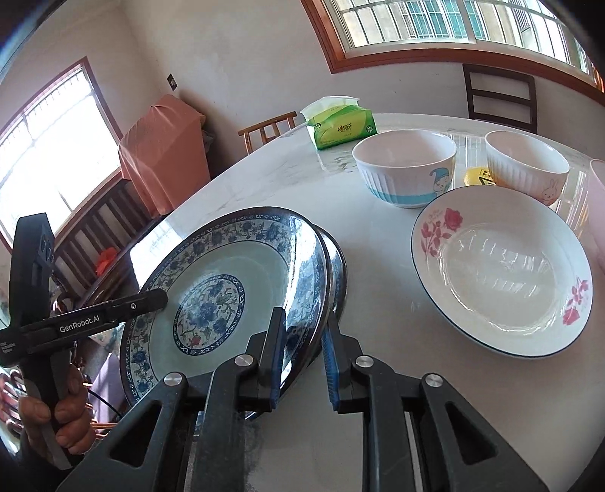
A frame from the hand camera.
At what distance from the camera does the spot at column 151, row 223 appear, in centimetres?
210.6 centimetres

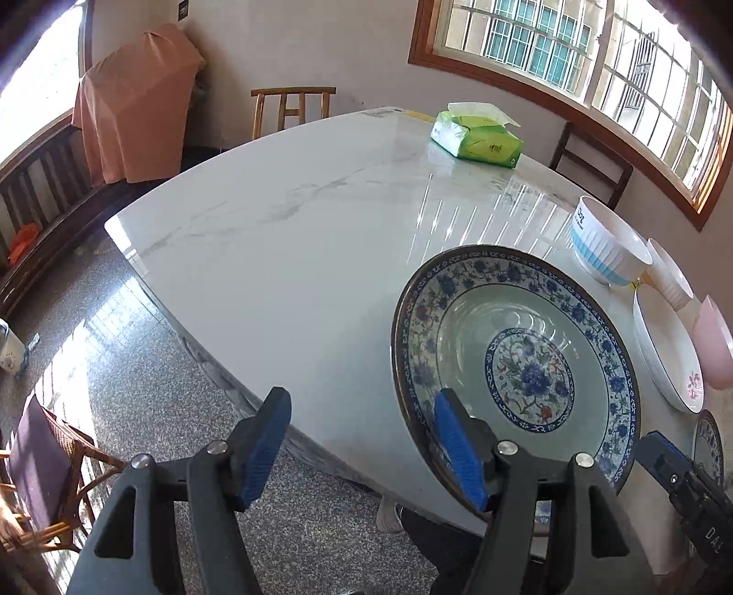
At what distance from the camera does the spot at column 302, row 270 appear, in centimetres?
19.1 centimetres

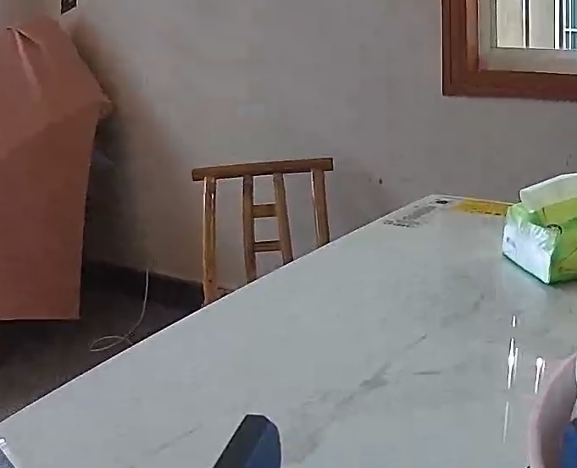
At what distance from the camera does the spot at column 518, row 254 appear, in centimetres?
49.1 centimetres

